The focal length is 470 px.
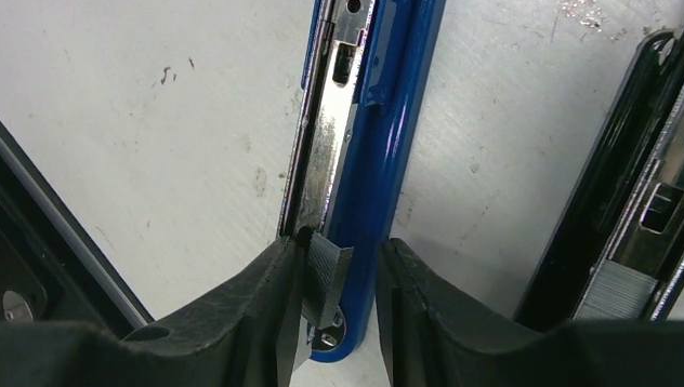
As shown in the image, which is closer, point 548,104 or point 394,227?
point 548,104

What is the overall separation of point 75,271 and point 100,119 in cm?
9.4

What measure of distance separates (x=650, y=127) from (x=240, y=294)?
0.093m

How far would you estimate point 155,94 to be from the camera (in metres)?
0.203

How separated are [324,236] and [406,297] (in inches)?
2.14

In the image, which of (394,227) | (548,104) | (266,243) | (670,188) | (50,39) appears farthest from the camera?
(50,39)

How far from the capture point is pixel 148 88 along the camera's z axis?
204 mm

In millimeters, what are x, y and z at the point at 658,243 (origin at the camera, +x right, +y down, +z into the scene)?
(71, 11, 103)

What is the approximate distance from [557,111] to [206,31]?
13.1 cm

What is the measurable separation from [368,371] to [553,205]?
96mm

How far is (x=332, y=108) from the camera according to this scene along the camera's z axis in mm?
133

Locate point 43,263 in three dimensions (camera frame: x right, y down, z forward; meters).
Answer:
(-0.171, 0.040, 0.270)

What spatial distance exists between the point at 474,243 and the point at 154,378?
0.404 ft

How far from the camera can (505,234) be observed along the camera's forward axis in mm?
146

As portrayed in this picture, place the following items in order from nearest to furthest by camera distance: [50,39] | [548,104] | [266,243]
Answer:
1. [548,104]
2. [266,243]
3. [50,39]

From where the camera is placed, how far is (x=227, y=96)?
18.5 centimetres

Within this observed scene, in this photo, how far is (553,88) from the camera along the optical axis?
13.0 cm

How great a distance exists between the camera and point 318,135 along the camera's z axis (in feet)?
0.449

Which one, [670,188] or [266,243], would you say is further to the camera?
[266,243]

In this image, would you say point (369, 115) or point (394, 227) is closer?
point (369, 115)

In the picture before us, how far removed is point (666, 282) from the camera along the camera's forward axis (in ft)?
0.342

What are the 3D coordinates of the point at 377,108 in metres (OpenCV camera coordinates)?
(0.011, -0.026, 0.143)

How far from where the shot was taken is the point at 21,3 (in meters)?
0.232
